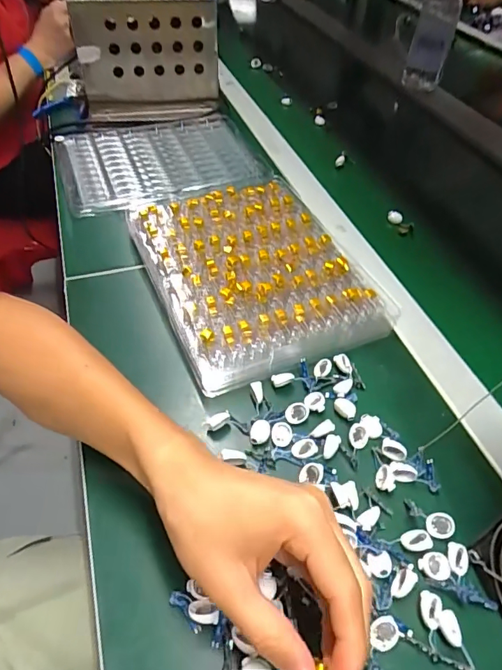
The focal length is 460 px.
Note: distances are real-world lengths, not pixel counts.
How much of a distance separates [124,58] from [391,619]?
2.579 ft

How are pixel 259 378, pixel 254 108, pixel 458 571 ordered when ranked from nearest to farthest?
pixel 458 571 → pixel 259 378 → pixel 254 108

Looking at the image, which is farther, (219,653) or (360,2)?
(360,2)

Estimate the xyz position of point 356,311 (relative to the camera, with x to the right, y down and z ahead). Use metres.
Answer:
(0.098, -0.022, 0.421)

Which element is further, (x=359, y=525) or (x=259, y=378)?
(x=259, y=378)

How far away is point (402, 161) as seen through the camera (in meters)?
1.140

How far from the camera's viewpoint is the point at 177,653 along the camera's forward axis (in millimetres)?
264

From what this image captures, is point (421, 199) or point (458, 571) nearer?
point (458, 571)

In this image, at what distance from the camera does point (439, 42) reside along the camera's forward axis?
0.816m

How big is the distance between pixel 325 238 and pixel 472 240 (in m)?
1.125

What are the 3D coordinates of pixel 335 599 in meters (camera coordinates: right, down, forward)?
(0.040, 0.123, 0.212)

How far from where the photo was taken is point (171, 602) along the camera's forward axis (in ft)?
0.915

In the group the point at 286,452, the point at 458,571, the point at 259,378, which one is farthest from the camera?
the point at 259,378

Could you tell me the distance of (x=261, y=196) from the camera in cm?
54.2

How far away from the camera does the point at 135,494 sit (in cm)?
31.9

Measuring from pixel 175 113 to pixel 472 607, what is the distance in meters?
0.715

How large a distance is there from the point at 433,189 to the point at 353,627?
128.6cm

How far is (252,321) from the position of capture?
406 millimetres

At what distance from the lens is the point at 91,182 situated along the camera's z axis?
62.1 cm

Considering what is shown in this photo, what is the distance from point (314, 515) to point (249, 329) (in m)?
0.200

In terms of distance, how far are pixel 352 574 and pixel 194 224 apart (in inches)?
14.96

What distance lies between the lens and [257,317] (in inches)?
16.10

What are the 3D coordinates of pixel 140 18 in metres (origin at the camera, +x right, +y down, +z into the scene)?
(-0.156, -0.445, 0.647)
